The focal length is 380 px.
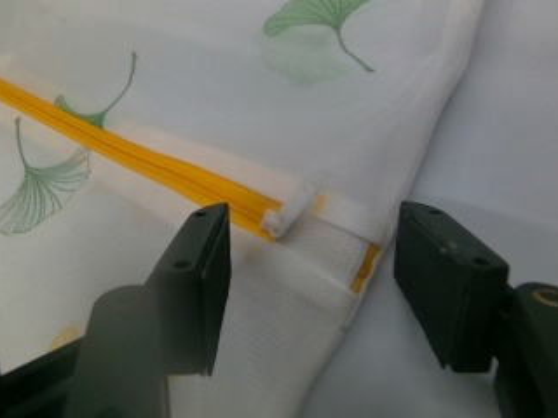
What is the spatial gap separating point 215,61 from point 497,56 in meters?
0.106

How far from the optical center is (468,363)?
0.232 ft

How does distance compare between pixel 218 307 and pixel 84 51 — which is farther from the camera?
pixel 84 51

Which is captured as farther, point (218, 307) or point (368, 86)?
point (368, 86)

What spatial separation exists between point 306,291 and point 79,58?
0.163 m

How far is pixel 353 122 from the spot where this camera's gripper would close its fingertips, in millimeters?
43

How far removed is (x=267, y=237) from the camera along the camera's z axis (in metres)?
0.107

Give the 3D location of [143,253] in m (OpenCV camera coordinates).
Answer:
(-0.044, 0.014, 0.123)

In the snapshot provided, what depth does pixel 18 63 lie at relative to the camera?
0.199 m

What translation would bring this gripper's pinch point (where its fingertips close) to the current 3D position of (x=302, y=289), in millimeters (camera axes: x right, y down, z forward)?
(-3, 18, 1)

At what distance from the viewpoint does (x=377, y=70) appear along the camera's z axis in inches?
5.30

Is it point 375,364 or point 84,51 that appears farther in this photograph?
point 84,51

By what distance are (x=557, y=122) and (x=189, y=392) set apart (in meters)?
0.136

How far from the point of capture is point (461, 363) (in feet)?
0.232

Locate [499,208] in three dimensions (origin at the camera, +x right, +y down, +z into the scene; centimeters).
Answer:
(6.3, 0.0, 10.6)

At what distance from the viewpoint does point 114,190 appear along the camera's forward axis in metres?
0.149

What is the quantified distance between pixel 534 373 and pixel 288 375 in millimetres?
66

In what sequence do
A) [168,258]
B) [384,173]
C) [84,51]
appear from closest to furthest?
1. [168,258]
2. [384,173]
3. [84,51]

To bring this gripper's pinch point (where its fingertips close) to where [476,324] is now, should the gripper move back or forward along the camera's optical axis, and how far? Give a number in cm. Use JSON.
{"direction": "back", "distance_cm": 4.5}

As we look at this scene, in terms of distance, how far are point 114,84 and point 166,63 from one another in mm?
27

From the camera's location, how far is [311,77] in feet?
0.465

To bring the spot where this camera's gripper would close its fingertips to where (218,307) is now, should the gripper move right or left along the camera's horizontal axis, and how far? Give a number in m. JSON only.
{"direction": "left", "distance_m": 0.023}

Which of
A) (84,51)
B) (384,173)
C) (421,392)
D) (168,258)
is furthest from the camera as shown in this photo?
(84,51)

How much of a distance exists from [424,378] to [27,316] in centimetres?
13.8

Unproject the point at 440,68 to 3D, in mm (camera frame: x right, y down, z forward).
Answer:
(55, -48, 128)

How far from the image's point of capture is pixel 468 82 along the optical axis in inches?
4.85

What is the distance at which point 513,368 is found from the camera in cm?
6.4
